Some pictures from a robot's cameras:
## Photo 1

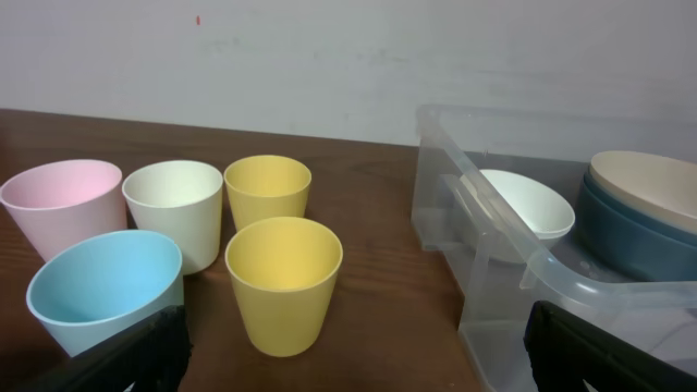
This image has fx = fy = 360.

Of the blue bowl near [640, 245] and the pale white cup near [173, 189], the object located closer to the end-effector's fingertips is the pale white cup.
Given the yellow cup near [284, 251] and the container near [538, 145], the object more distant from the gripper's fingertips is the container.
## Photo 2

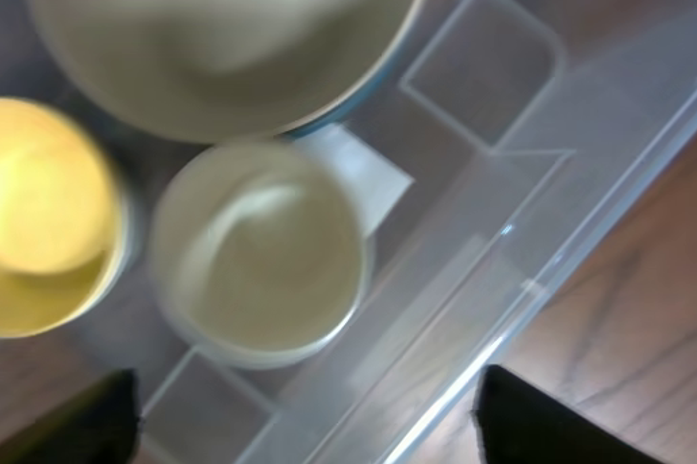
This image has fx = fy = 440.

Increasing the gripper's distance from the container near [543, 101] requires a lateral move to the left.
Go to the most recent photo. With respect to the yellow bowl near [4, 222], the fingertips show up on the right side of the frame.
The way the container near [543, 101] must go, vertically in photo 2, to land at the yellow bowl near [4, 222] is down.
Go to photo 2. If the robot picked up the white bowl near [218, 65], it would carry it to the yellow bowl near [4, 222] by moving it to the left in the frame.
